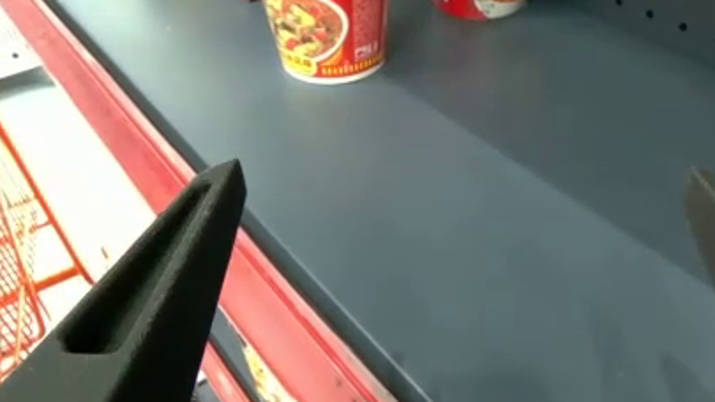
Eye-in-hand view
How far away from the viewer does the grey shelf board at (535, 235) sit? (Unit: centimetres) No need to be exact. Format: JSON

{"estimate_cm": 26}

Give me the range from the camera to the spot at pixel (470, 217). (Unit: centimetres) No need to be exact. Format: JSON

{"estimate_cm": 28}

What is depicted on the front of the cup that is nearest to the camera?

A bowl of food

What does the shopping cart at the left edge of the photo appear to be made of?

Red-coated metal wire

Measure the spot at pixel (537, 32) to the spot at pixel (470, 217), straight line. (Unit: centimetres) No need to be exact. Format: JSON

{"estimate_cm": 19}

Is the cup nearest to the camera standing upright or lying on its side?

The cup is standing upright.

